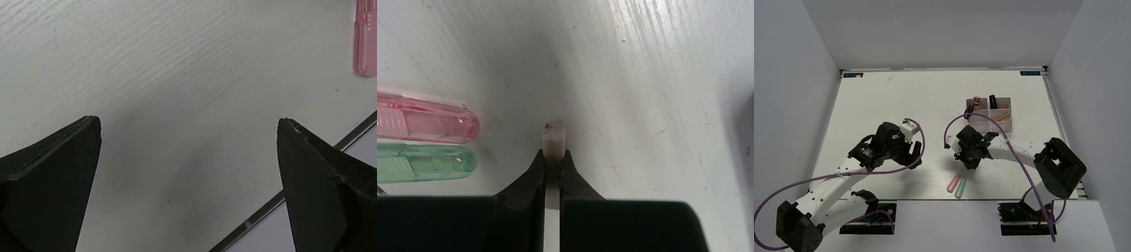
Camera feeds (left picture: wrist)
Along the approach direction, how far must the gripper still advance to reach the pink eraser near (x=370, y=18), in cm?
approx. 13 centimetres
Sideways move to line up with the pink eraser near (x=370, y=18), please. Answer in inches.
right: 5 inches
